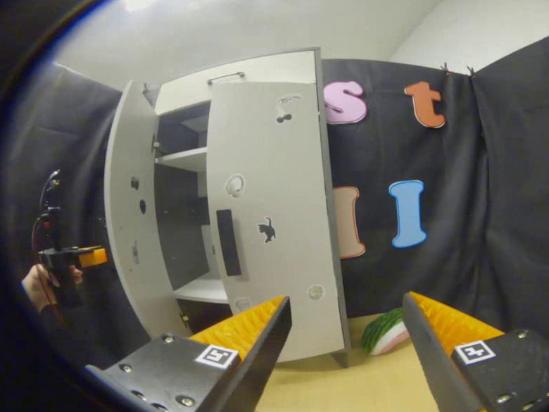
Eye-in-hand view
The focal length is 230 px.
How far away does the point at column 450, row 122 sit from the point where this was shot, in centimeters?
73.6cm
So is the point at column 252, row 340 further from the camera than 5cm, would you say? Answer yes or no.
Yes
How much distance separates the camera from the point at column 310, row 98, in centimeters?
50.5cm
